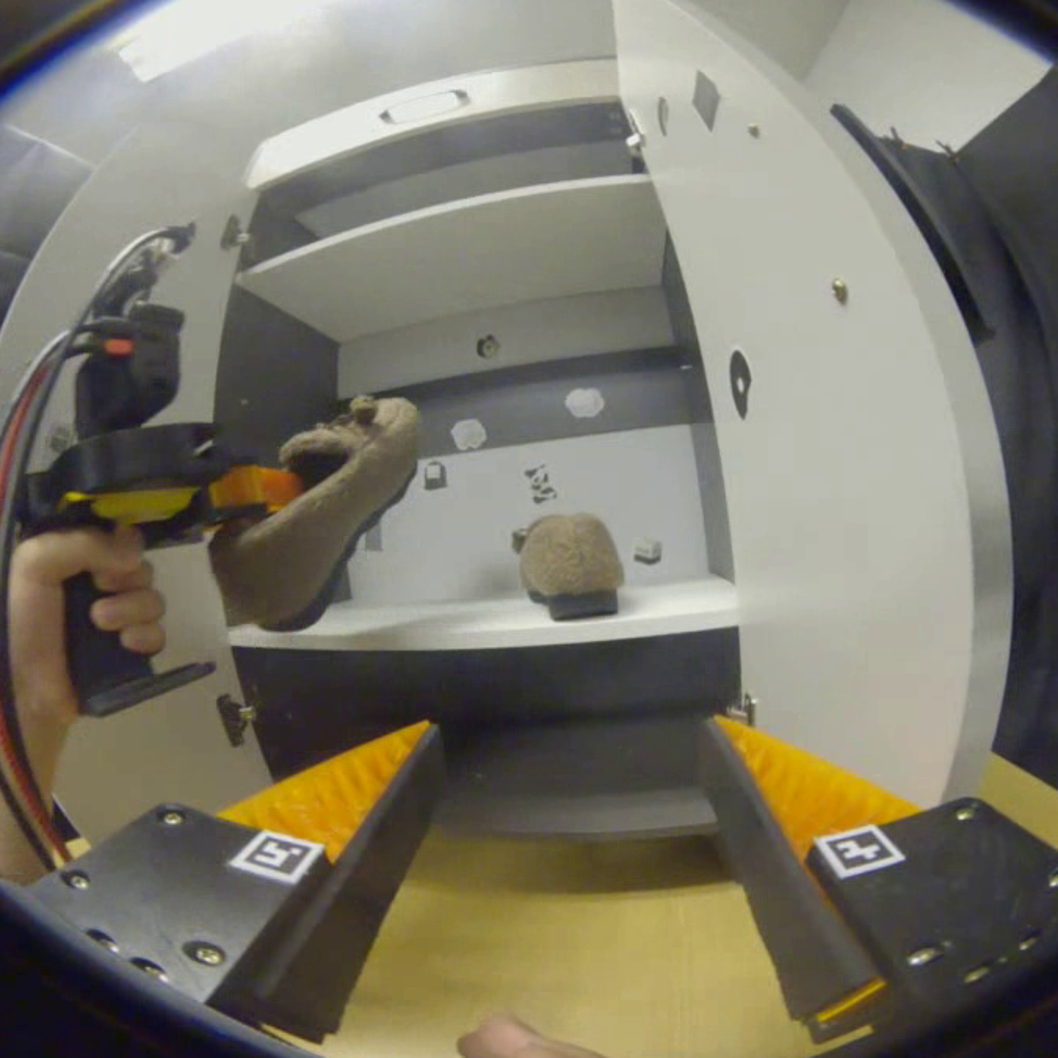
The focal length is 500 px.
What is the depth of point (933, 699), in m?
0.098
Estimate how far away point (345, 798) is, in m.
0.093
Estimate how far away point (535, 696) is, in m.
0.584
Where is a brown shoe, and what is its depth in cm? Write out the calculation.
Location: (571, 568)
Edge pixels: (521, 572), (619, 559)
Size in pixels = √((619 - 521)² + (572 - 559)²) = 99 px
Actual size ≈ 7.6 cm
Depth = focal length · actual size / size in pixels = 500 · 7.6 / 99 = 38.4 cm
